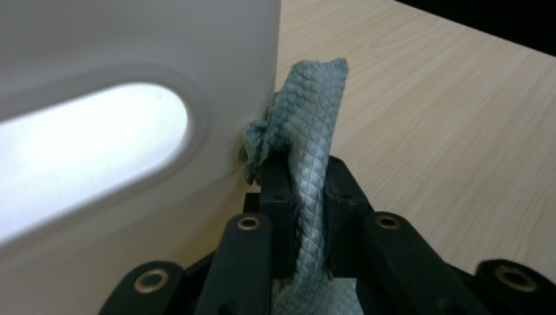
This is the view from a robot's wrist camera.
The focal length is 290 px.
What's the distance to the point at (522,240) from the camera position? Around 16.1 centimeters
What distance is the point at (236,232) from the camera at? Around 6.7 centimeters
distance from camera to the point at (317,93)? Around 9.1 centimeters
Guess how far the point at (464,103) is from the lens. Around 24.1 centimeters
